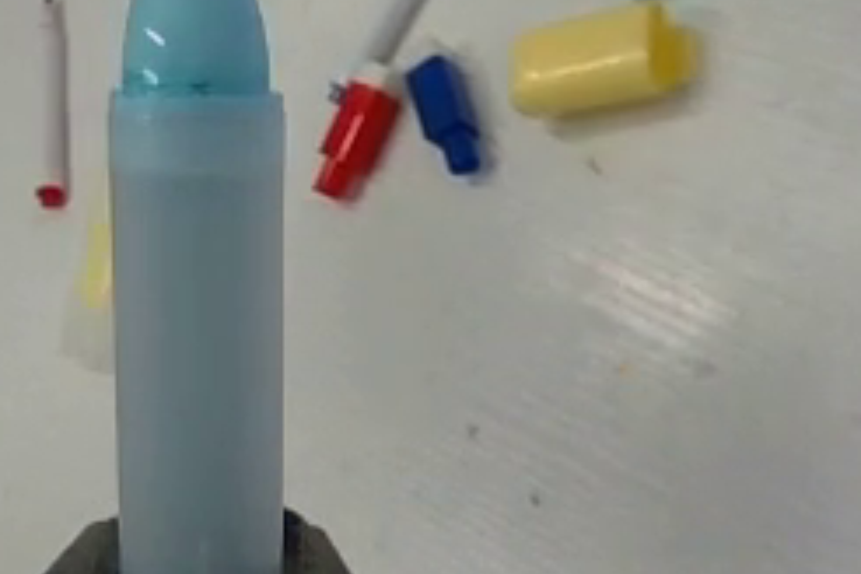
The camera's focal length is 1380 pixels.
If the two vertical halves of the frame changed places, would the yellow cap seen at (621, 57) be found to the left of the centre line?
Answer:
yes
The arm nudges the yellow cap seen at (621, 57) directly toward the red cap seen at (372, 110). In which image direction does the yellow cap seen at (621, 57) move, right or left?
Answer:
left
